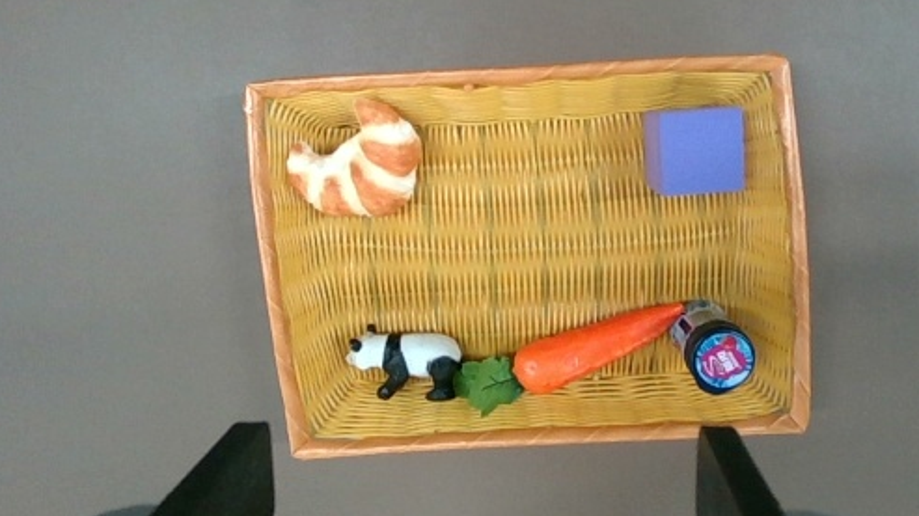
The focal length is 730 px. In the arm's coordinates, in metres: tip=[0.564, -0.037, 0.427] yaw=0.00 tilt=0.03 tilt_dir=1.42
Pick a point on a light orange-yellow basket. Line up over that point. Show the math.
Light orange-yellow basket: pixel (534, 233)
Where the gripper would land: (516, 240)
Error right in the picture: about 0.015 m
Error up in the picture: about 0.006 m
Picture right, in the arm's axes = (cos(yaw), sin(yaw)) = (cos(0.00), sin(0.00)) = (1.000, 0.000)
Picture up, in the arm's axes = (-sin(yaw), cos(yaw)) = (0.000, 1.000)
Move = error right * picture right + error up * picture up = 0.015 * (1.000, 0.000) + 0.006 * (0.000, 1.000) = (0.015, 0.006) m
Goal = tip + move = (0.564, -0.037) + (0.015, 0.006) = (0.579, -0.031) m
Length of the move = sqrt(0.015^2 + 0.006^2) = 0.016 m
Lined up already (within 0.02 m)? 0.016 < 0.02, so yes
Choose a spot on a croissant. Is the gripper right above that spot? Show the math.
Croissant: pixel (368, 177)
Where the gripper would land: (516, 240)
Error right in the picture: about -0.108 m
Error up in the picture: about 0.056 m
Picture right, in the arm's axes = (cos(yaw), sin(yaw)) = (cos(0.00), sin(0.00)) = (1.000, 0.000)
Picture up, in the arm's axes = (-sin(yaw), cos(yaw)) = (0.000, 1.000)
Move = error right * picture right + error up * picture up = -0.108 * (1.000, 0.000) + 0.056 * (0.000, 1.000) = (-0.108, 0.056) m
Goal = tip + move = (0.564, -0.037) + (-0.108, 0.056) = (0.456, 0.019) m
Length of the move = sqrt((-0.108)^2 + 0.056^2) = 0.122 m
Lined up (within 0.02 m)? 0.122 >= 0.02, so no
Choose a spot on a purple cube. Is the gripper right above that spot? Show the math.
Purple cube: pixel (692, 146)
Where the gripper would land: (516, 240)
Error right in the picture: about 0.130 m
Error up in the picture: about 0.074 m
Picture right, in the arm's axes = (cos(yaw), sin(yaw)) = (cos(0.00), sin(0.00)) = (1.000, 0.000)
Picture up, in the arm's axes = (-sin(yaw), cos(yaw)) = (0.000, 1.000)
Move = error right * picture right + error up * picture up = 0.130 * (1.000, 0.000) + 0.074 * (0.000, 1.000) = (0.130, 0.074) m
Goal = tip + move = (0.564, -0.037) + (0.130, 0.074) = (0.694, 0.037) m
Length of the move = sqrt(0.130^2 + 0.074^2) = 0.150 m
Lined up (within 0.02 m)? 0.150 >= 0.02, so no
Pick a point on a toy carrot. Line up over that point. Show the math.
Toy carrot: pixel (563, 356)
Where the gripper would land: (516, 240)
Error right in the picture: about 0.036 m
Error up in the picture: about -0.089 m
Picture right, in the arm's axes = (cos(yaw), sin(yaw)) = (cos(0.00), sin(0.00)) = (1.000, 0.000)
Picture up, in the arm's axes = (-sin(yaw), cos(yaw)) = (0.000, 1.000)
Move = error right * picture right + error up * picture up = 0.036 * (1.000, 0.000) + (-0.089) * (0.000, 1.000) = (0.036, -0.089) m
Goal = tip + move = (0.564, -0.037) + (0.036, -0.089) = (0.600, -0.126) m
Length of the move = sqrt(0.036^2 + (-0.089)^2) = 0.096 m
Lined up already (within 0.02 m)? 0.096 >= 0.02, so no
